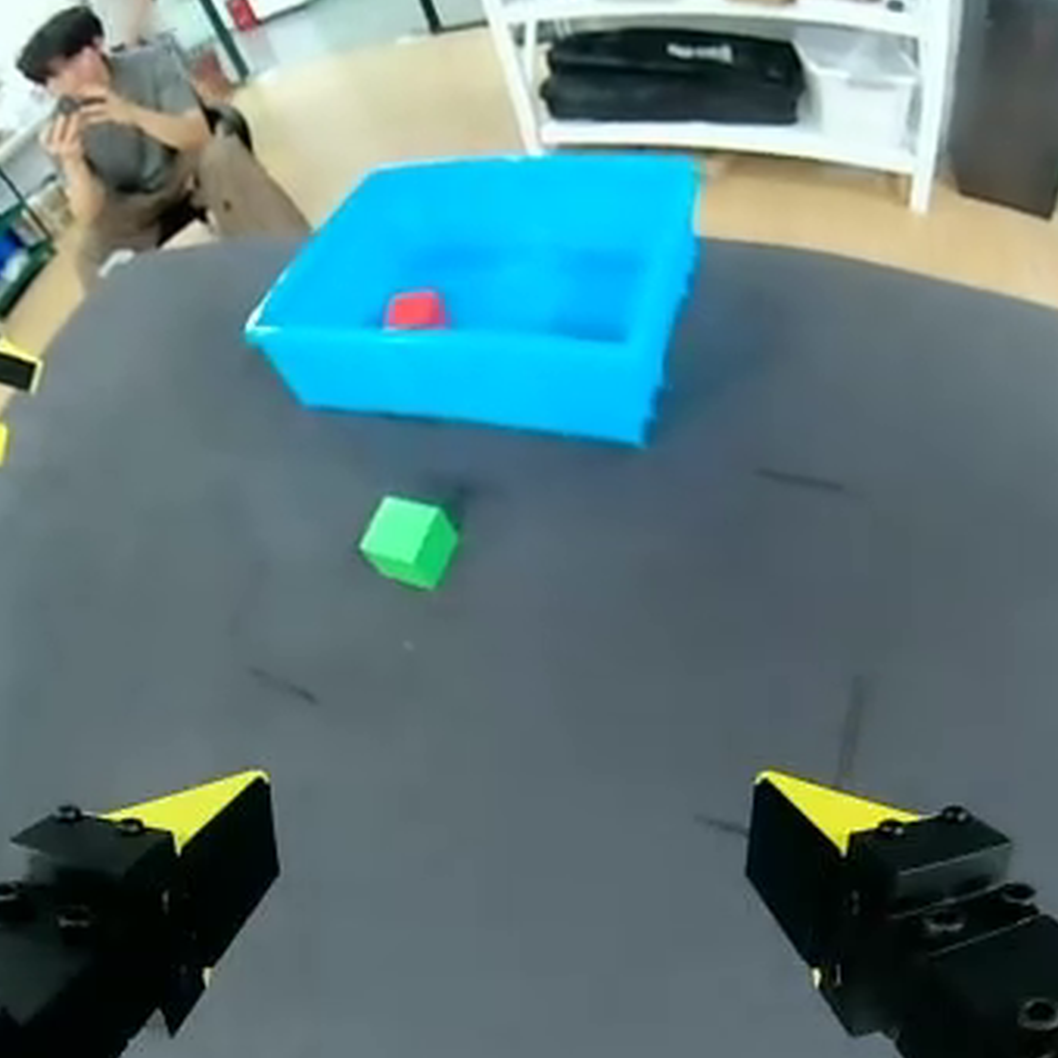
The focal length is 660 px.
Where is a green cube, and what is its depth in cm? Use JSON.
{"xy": [415, 539], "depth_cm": 29.6}
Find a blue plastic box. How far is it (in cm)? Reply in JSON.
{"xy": [558, 259], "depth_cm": 40.2}
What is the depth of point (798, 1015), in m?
0.191
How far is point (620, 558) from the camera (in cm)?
29.9
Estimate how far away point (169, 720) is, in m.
0.314
